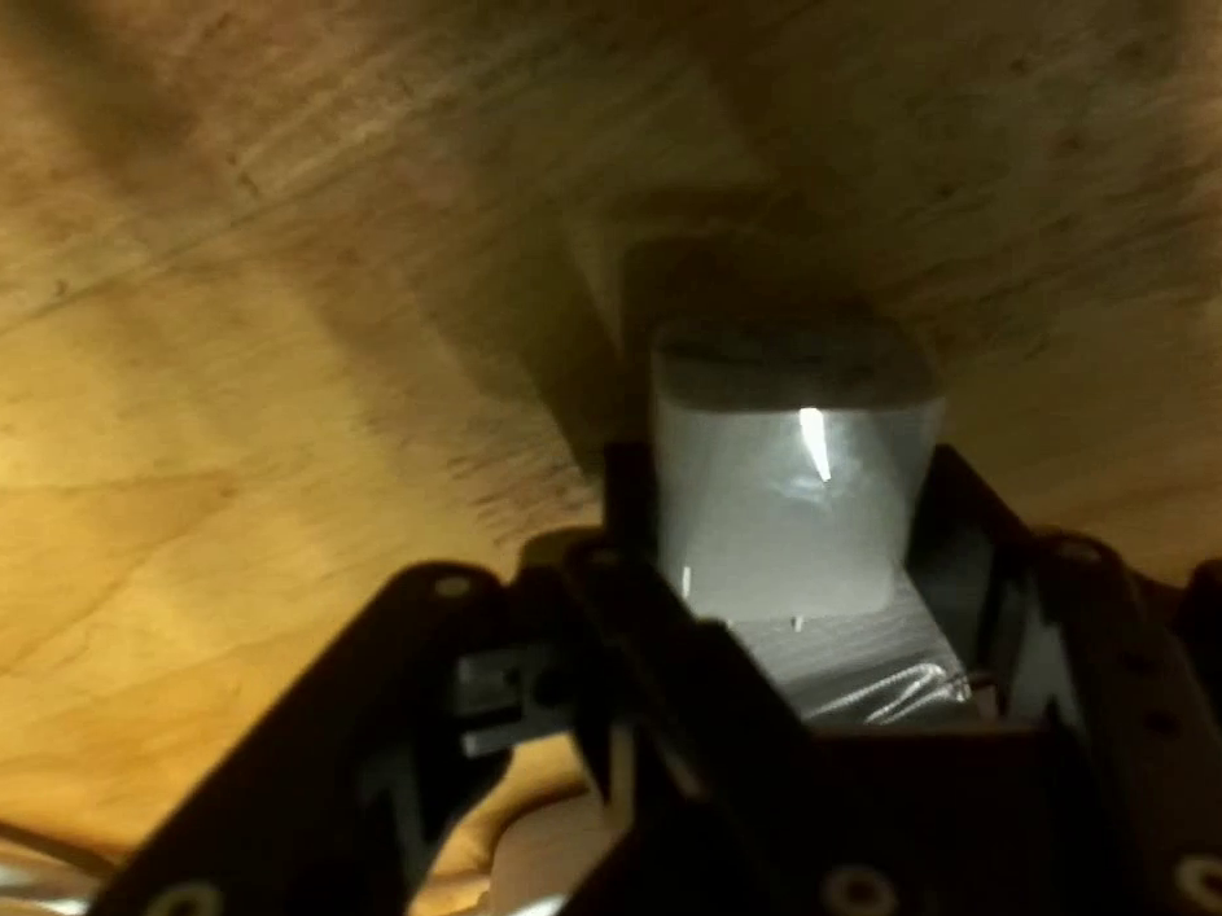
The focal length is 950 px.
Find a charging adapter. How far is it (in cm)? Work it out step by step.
Location: (789, 520)
Opposite edges: (797, 321), (797, 617)
Apparent size = 617 − 321 = 296 px
True size ≈ 4.8 cm
Distance from the camera = focal length × true size ÷ apparent size = 950 × 4.8 ÷ 296 = 15.4 cm
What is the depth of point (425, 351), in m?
0.16
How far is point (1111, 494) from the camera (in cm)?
18.4
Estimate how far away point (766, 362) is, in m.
0.14
